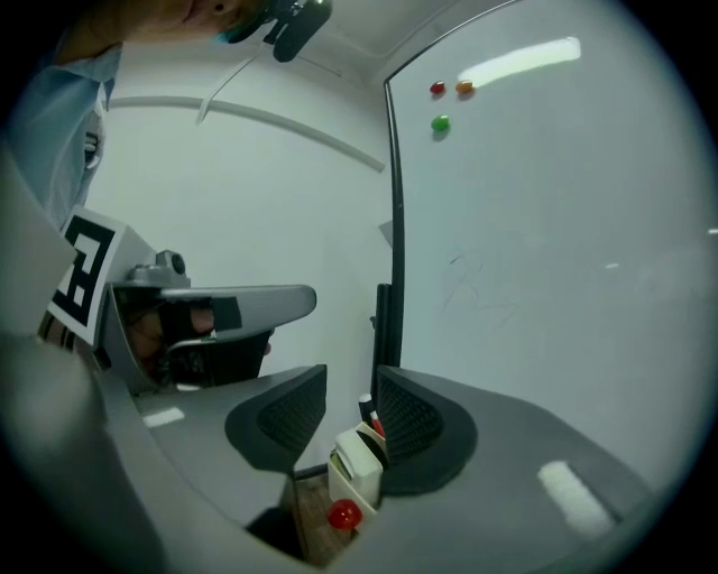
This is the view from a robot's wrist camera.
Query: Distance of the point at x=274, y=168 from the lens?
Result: 73 cm
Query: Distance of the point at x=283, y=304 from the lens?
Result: 11 cm
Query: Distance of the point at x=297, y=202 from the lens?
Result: 80 cm
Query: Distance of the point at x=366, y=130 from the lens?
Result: 103 cm
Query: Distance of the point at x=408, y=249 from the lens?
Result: 21 cm
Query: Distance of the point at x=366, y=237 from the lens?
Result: 101 cm
